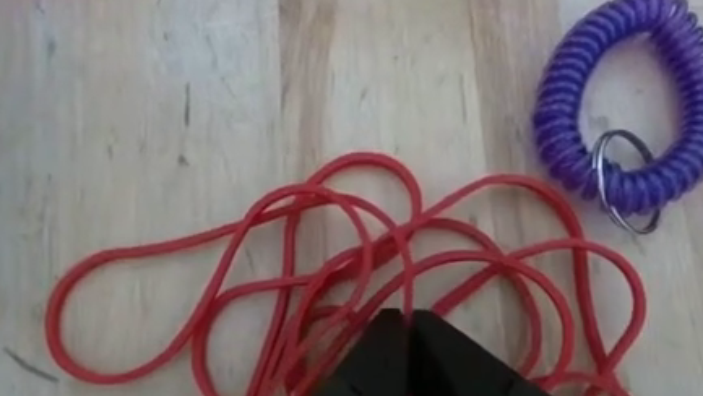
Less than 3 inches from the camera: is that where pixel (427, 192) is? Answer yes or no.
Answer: No
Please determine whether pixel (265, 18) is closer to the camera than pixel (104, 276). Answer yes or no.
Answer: No
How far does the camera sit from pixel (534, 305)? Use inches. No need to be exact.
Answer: Approx. 5 inches
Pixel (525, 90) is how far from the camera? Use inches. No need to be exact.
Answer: Approx. 5 inches
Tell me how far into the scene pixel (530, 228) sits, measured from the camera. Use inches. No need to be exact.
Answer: Approx. 5 inches
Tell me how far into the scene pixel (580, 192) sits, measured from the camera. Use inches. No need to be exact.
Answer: Approx. 5 inches
